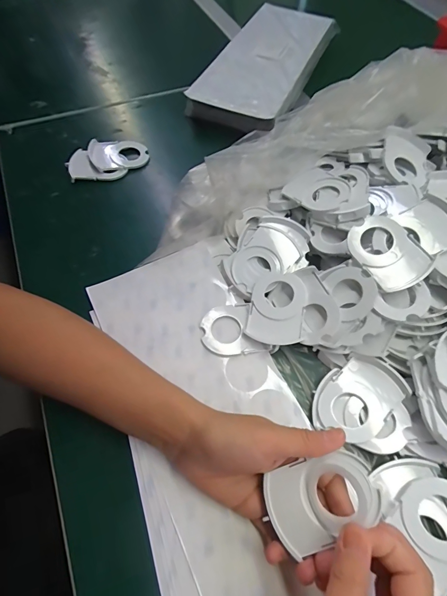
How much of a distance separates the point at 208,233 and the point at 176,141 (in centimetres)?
18.6

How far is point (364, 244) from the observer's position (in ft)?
1.094

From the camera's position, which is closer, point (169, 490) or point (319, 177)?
point (169, 490)

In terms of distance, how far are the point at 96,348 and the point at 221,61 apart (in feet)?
1.611

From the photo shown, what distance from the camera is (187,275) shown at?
0.374 m

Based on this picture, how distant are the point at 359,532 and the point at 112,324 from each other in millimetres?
262

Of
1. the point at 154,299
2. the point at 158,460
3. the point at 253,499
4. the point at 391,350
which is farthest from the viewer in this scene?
the point at 154,299

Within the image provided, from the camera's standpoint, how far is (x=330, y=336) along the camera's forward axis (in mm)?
319

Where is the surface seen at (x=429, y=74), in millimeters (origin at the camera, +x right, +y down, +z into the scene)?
(233, -253, 385)

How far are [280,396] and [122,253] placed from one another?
23.3 cm

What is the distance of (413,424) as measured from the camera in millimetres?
292

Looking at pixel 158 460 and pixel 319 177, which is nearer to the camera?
pixel 158 460

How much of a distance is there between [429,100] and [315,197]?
0.171 metres

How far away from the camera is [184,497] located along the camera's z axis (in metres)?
0.272

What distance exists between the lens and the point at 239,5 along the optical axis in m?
0.929

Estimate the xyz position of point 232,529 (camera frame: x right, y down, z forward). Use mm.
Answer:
(7, 178, 261)

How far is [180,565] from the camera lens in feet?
0.819

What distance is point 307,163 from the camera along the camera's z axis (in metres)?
0.409

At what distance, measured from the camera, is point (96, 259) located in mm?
386

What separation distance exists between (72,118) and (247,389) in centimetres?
48.7

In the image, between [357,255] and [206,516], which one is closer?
[206,516]

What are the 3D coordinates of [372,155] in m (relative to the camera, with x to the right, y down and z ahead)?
(0.165, -0.159, 0.377)

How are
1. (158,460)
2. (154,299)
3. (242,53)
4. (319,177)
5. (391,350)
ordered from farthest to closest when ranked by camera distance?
(242,53)
(319,177)
(154,299)
(391,350)
(158,460)
